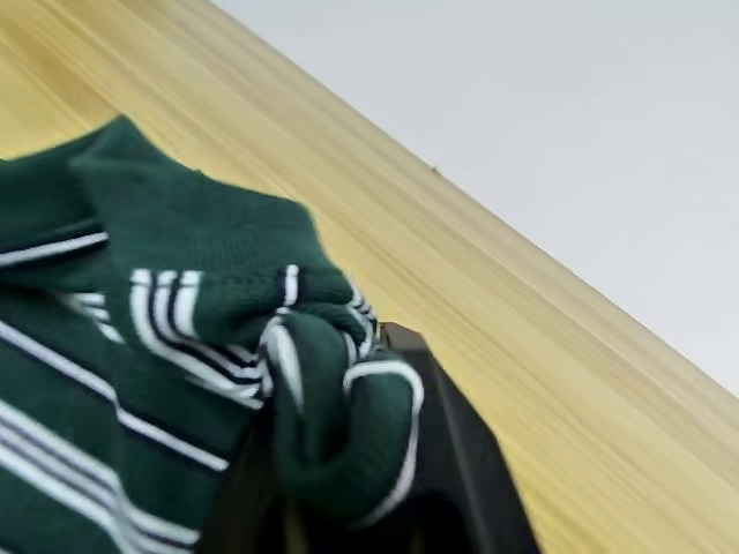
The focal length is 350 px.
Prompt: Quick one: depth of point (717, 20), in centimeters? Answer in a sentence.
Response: The range from the camera to point (717, 20) is 32.9 centimeters.

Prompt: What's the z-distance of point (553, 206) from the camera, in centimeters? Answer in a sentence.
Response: From where the picture was taken, point (553, 206) is about 46.8 centimeters away.

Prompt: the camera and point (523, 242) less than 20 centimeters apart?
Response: no

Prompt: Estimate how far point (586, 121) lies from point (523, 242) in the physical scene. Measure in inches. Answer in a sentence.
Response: The direct distance between point (523, 242) and point (586, 121) works out to 6.3 inches.

